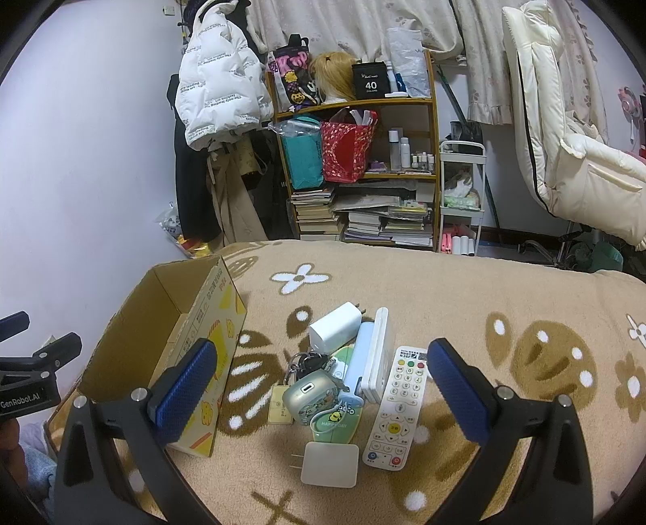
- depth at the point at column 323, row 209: 112.7 centimeters
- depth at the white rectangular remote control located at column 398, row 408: 21.4 centimeters
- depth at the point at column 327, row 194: 107.7 centimeters
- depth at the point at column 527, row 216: 102.6 centimeters
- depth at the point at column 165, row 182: 105.1 centimeters
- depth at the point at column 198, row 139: 71.1 centimeters
